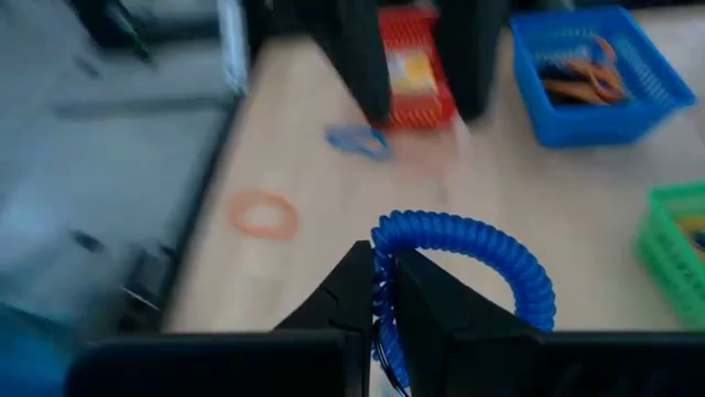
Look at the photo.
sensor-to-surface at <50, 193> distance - 161.5 cm
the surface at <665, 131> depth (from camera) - 34.2 cm
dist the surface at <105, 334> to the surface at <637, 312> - 37.2 cm
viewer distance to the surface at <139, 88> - 199.3 cm
